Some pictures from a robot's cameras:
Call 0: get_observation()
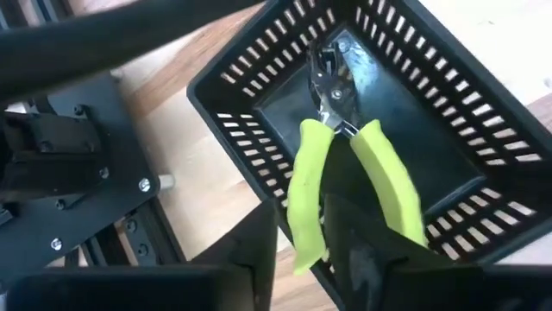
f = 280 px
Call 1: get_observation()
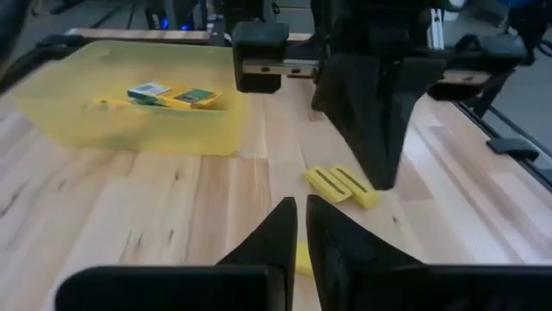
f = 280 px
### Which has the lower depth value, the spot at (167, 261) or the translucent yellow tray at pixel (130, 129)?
spot at (167, 261)

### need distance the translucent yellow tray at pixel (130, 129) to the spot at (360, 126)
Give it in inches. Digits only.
10.4

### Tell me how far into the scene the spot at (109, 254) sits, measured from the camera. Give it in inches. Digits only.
9.3

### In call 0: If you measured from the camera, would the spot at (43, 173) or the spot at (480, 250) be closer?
spot at (480, 250)

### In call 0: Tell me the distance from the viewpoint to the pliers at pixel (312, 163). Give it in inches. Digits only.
5.3

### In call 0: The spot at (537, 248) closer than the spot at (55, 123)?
Yes.

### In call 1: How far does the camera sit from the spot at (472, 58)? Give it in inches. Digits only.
7.0

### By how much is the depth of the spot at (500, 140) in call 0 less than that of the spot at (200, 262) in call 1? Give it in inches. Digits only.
4.0

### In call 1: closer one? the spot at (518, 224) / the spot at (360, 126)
spot at (360, 126)

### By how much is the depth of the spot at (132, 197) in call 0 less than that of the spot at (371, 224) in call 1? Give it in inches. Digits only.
2.5

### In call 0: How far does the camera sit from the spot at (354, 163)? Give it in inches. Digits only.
7.1

